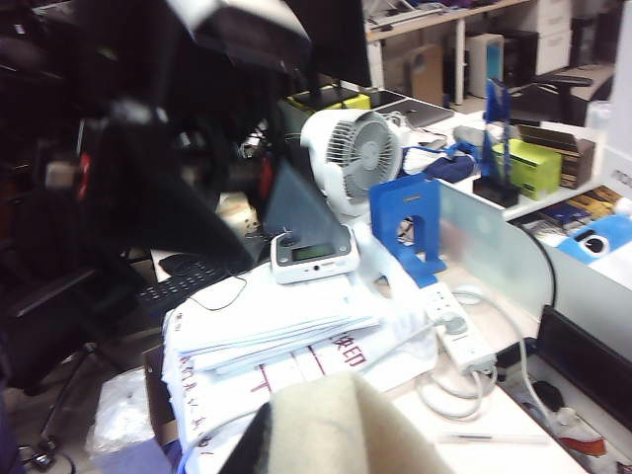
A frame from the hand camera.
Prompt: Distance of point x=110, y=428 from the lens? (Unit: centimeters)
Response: 130.4 centimeters

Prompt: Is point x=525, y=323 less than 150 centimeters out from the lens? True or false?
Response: True

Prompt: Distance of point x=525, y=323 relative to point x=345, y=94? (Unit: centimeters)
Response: 111.6 centimeters

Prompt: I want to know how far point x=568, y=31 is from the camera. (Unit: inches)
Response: 168.9 inches

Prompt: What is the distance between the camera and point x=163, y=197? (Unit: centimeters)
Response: 20.9 centimeters

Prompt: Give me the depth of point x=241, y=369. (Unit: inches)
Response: 30.5 inches

